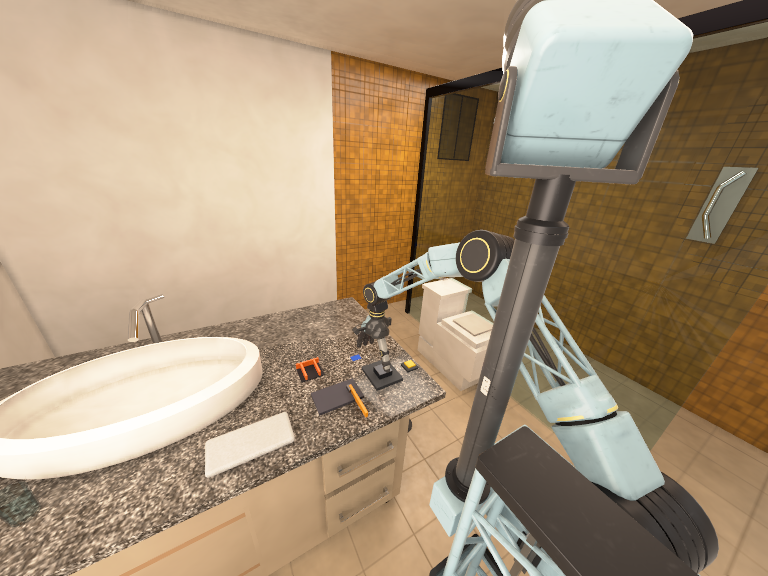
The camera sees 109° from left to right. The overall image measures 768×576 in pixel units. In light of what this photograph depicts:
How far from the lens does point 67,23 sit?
5.373 feet

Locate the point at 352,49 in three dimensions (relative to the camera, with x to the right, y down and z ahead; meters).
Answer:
(-0.263, -1.989, 2.289)

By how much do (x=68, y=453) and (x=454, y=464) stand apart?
1.125 metres

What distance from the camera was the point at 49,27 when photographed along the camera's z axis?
5.290 feet

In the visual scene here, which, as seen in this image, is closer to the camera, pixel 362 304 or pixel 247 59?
pixel 247 59

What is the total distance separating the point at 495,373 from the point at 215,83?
9.000 feet

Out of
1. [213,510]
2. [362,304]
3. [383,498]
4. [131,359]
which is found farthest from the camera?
[362,304]

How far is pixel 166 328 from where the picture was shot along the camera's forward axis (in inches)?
100.05

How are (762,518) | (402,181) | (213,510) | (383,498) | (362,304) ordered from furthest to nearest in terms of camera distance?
(362,304) > (402,181) > (762,518) > (383,498) > (213,510)

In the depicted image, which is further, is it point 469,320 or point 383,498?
point 469,320

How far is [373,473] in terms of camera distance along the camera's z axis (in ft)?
4.316

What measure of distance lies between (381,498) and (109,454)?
1.114m

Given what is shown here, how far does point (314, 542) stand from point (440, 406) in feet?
4.061

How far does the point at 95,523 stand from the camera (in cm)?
75.7

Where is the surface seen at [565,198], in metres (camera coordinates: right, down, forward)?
(0.206, -0.101, 0.311)

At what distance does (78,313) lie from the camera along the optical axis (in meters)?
2.185

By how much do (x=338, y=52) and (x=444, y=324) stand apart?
2.538 m

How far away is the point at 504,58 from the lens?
1.245 feet

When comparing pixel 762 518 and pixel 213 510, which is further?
pixel 762 518

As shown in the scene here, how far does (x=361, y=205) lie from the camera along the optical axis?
9.937 feet

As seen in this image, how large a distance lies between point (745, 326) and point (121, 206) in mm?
4691

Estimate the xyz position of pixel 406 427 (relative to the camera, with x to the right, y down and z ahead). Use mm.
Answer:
(111, 687, 1353)

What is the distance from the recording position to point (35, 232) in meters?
1.901
